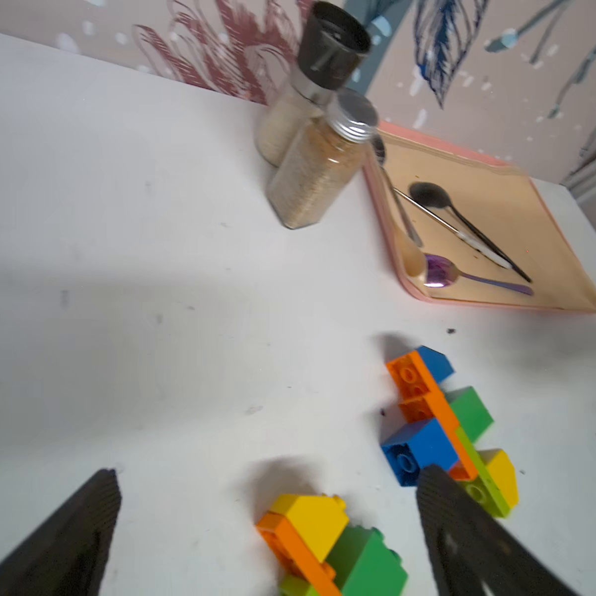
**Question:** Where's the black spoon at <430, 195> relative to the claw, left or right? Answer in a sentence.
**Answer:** With respect to the fingers, the black spoon at <430, 195> is located on the right.

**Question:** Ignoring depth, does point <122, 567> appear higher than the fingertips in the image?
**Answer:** No.

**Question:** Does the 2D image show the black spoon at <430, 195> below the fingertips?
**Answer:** No.

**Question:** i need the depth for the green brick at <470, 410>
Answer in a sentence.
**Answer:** The estimated depth of the green brick at <470, 410> from the camera is 28.5 cm.

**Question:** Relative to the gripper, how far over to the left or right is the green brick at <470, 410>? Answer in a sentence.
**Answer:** The sideways correction needed to align the end effector with the green brick at <470, 410> is 17.5 cm to the right.

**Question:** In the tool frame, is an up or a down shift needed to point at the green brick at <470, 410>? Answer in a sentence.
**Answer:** To aim directly at the green brick at <470, 410>, the end effector must shift, in its own frame, down.

